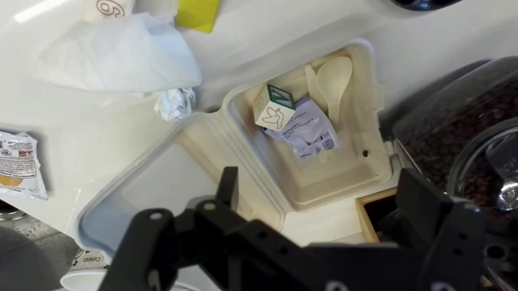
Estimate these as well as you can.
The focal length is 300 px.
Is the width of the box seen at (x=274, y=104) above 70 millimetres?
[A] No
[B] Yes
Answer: A
